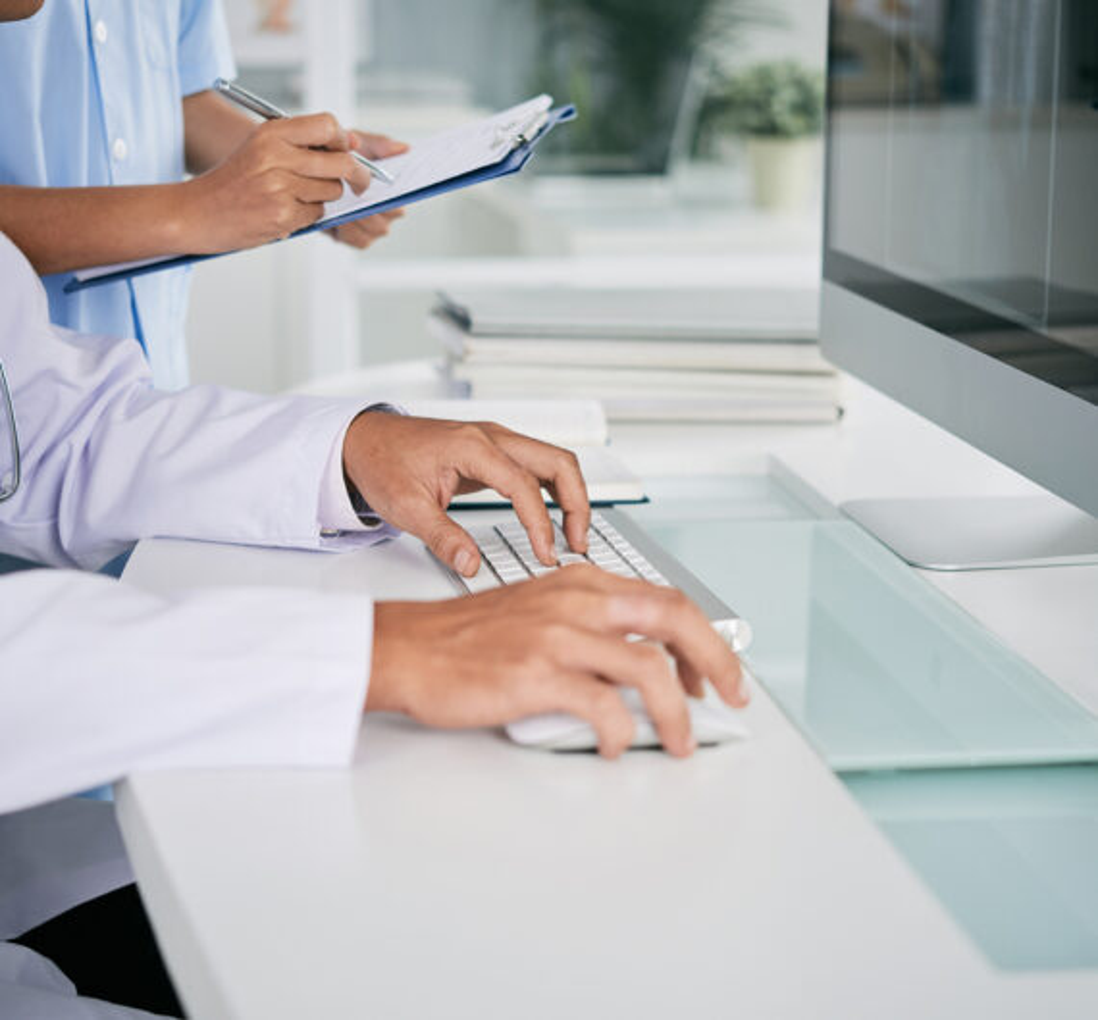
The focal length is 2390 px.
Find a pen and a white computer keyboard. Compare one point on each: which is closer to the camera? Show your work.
Pen: pixel (280, 114), depth ≈ 151.6 cm
White computer keyboard: pixel (524, 564), depth ≈ 123.6 cm
Compare the depths: 123.6 < 151.6
Closer to the camera: white computer keyboard
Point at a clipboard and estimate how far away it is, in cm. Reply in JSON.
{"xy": [507, 162], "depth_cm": 132.6}
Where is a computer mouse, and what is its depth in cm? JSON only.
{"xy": [644, 732], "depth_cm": 104.4}
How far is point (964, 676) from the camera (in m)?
1.164
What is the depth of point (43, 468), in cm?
132.3
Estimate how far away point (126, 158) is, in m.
1.716
